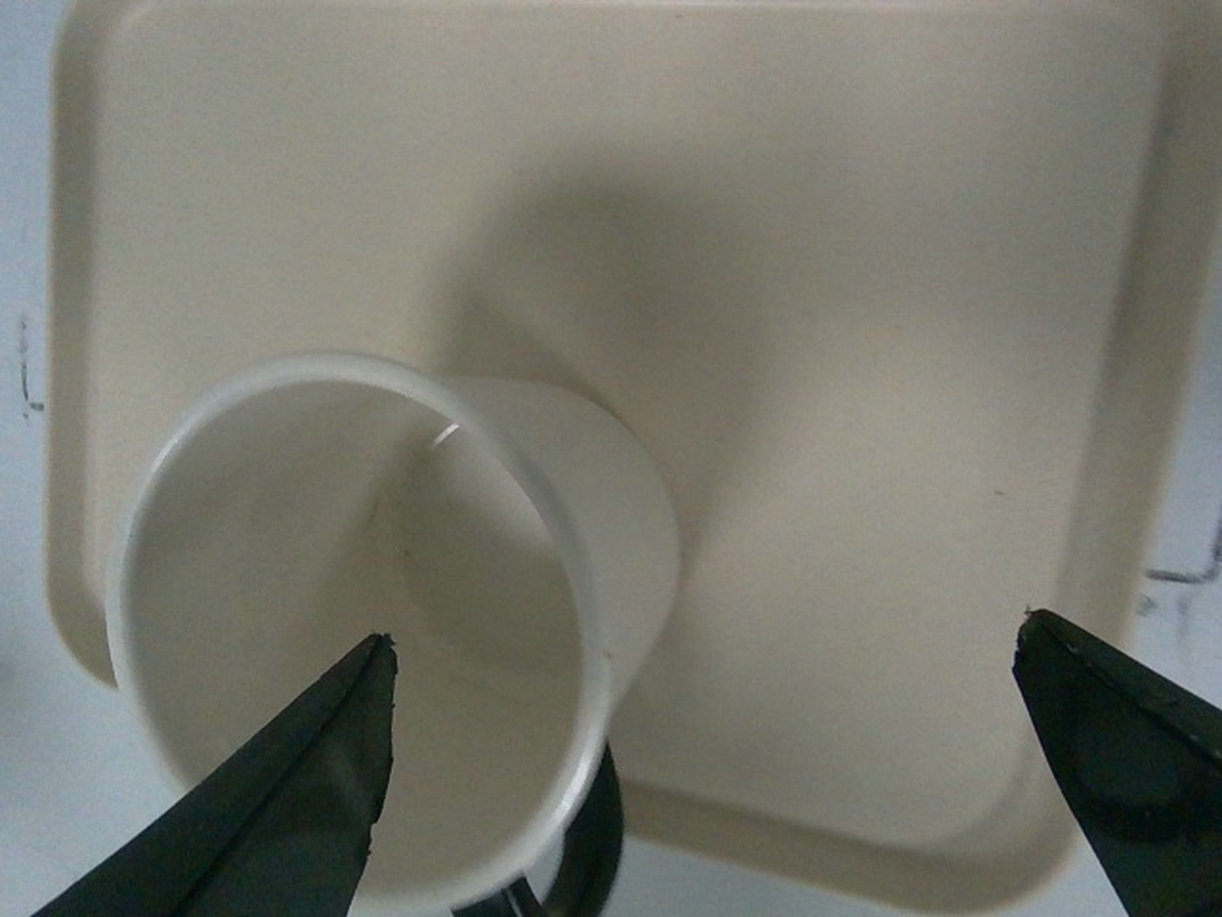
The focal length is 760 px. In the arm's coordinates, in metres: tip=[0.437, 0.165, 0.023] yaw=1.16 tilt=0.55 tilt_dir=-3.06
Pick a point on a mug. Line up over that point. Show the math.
Mug: at (482, 516)
Spot straight below the gripper: (746, 542)
Error right in the image ≈ -0.072 m
Error up in the image ≈ 0.003 m
Image right, in the arm's axes = (cos(yaw), sin(yaw)) = (cos(1.16), sin(1.16)) = (0.399, 0.917)
Image up, in the arm's axes = (-sin(yaw), cos(yaw)) = (-0.917, 0.399)
Move = error right * image right + error up * image up = -0.072 * (0.399, 0.917) + 0.003 * (-0.917, 0.399) = (-0.031, -0.065) m
New position = tip + move = (0.437, 0.165) + (-0.031, -0.065) = (0.406, 0.100) m
Distance to move = sqrt((-0.031)^2 + (-0.065)^2) = 0.072 m
Already lined up (within 0.02 m)? 0.072 >= 0.02, so no
